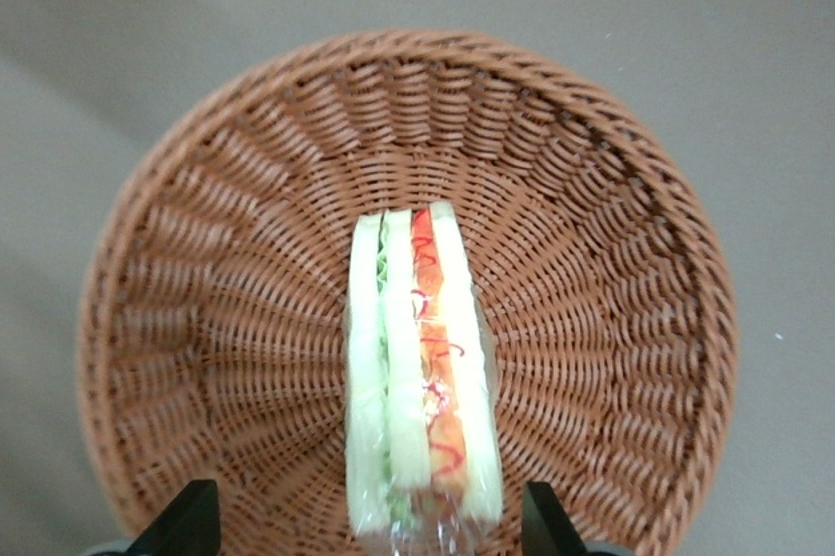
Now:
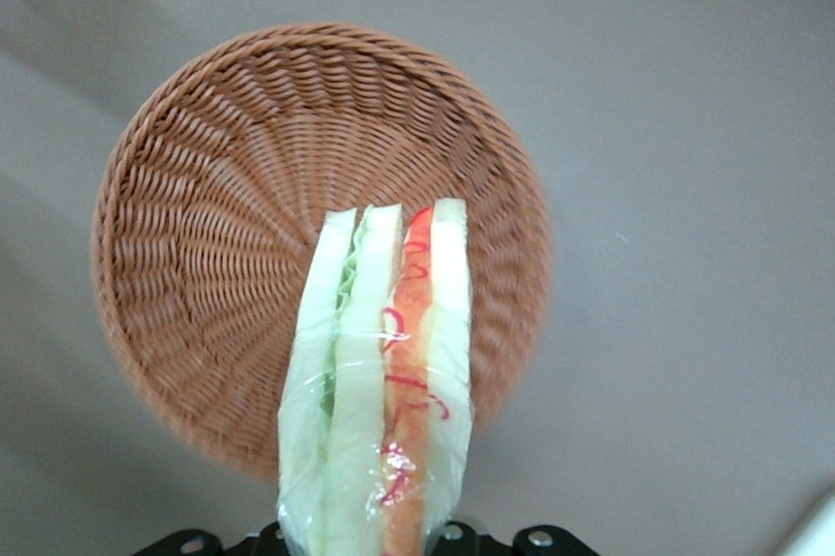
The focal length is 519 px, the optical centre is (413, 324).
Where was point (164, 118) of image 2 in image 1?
[208, 142]
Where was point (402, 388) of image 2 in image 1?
moved
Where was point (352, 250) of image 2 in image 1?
moved
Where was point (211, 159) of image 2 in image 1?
[259, 202]
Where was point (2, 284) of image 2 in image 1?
out of view
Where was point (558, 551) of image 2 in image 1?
on the gripper
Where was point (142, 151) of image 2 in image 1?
[170, 186]
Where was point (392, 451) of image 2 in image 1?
moved
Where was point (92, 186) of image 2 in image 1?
[79, 225]
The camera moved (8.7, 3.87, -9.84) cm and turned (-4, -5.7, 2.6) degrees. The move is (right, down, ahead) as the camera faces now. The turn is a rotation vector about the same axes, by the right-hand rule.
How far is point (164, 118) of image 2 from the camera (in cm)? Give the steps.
Same point in image 1: (208, 142)
Lens distortion: small
Without the rotation = (208, 142) rotated by (4, 5.7, -2.6) degrees = (252, 116)
Disparity in x = 252 - 164 = 88 px
Pixels from centre = 252 - 413 = -161 px
Depth = (focal length · move right - pixels from centre · move ahead) / disparity = (519 · 8.7 - (-161) · (-9.84)) / 88 = (4515.3 - 1584.24) / 88 = 2931.06 / 88 = 33.3 cm
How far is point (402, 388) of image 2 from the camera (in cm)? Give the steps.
Same point in image 1: it moved, so can't triangulate
Depth ≈ 11.6 cm
